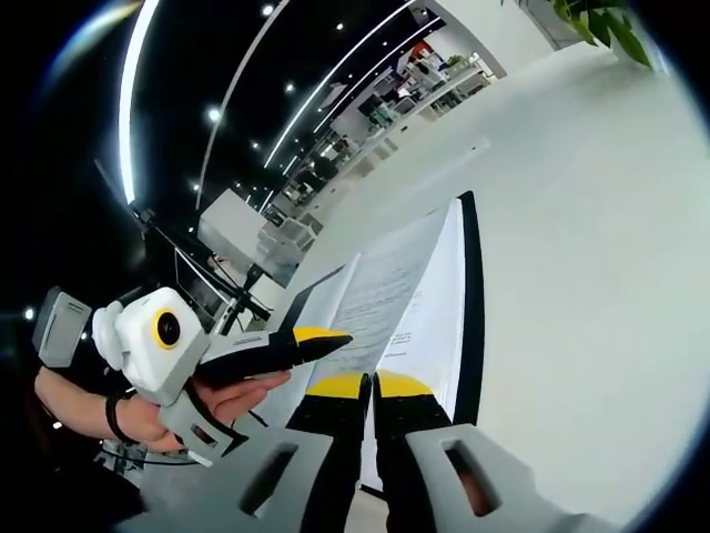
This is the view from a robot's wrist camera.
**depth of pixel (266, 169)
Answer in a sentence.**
From the viewpoint of this photo, pixel (266, 169) is 479.2cm away.

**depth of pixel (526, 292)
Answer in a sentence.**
From the viewpoint of this photo, pixel (526, 292) is 13.0cm away.

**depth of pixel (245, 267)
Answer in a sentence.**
From the viewpoint of this photo, pixel (245, 267) is 430.2cm away.

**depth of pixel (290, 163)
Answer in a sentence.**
From the viewpoint of this photo, pixel (290, 163) is 502.0cm away.

